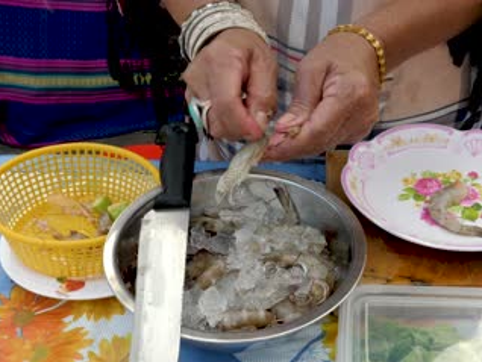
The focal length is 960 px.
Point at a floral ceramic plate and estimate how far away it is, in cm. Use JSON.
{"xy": [441, 164], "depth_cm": 108.3}
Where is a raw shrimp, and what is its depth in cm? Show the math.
Position in the image: (241, 167)
Edges: (215, 200), (270, 129)
Span in pixels = √((270 - 215)² + (200 - 129)²) = 90 px
Physical span ≈ 8.4 cm
Distance from the camera = focal length × physical span / span in pixels = 960 × 8.4 / 90 = 89.6 cm
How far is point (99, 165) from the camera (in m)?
1.02
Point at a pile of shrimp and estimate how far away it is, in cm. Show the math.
Position in the image: (255, 262)
Edges: (182, 312), (309, 226)
Span in pixels = √((309 - 182)² + (312 - 226)²) = 153 px
Physical span ≈ 14.3 cm
Distance from the camera = focal length × physical span / span in pixels = 960 × 14.3 / 153 = 89.7 cm
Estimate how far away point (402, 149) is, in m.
1.09
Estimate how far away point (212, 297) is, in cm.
85.0
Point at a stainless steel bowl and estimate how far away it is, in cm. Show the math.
Position in the image: (309, 214)
Edges: (103, 262), (364, 244)
Span in pixels = √((364 - 103)² + (262 - 244)²) = 262 px
Physical span ≈ 25.1 cm
Distance from the camera = focal length × physical span / span in pixels = 960 × 25.1 / 262 = 92.0 cm
